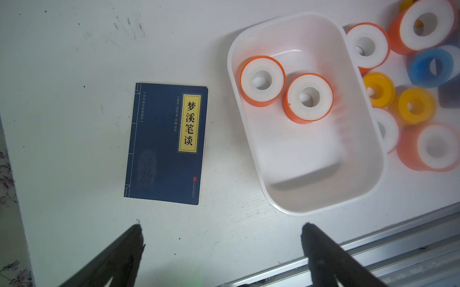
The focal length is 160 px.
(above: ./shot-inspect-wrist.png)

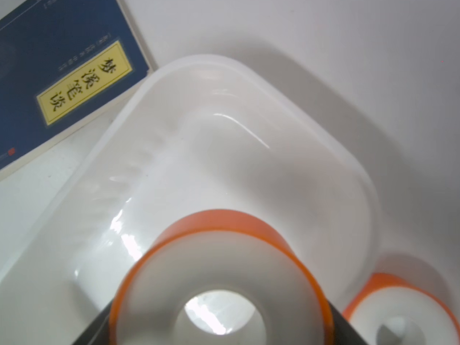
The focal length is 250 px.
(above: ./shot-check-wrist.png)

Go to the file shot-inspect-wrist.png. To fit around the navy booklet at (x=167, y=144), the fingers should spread 5.0 in.
